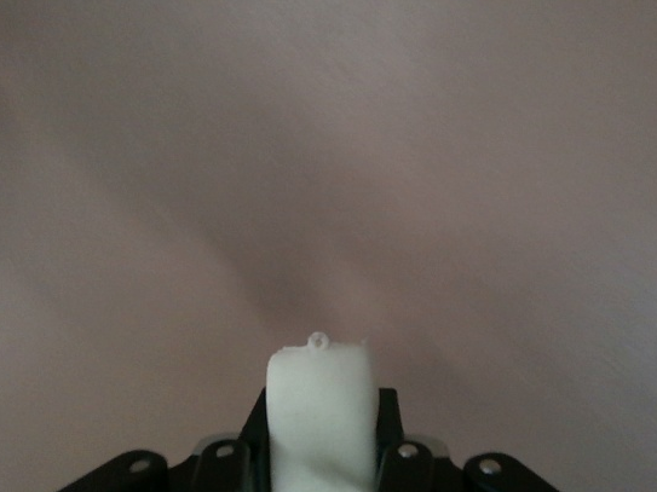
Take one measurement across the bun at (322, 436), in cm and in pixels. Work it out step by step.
Real size ≈ 3.0 cm
Opposite edges: (269, 436), (375, 436)
Apparent size = 375 - 269 = 106 px
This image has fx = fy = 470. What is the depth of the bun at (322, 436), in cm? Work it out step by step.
Distance = focal length · real size / apparent size = 470 · 3.0 / 106 = 13.3 cm
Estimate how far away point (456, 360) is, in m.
0.236
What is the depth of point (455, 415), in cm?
24.2
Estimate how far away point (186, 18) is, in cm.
22.3
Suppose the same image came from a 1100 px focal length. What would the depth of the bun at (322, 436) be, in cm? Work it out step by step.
Distance = focal length · real size / apparent size = 1100 · 3.0 / 106 = 31.1 cm
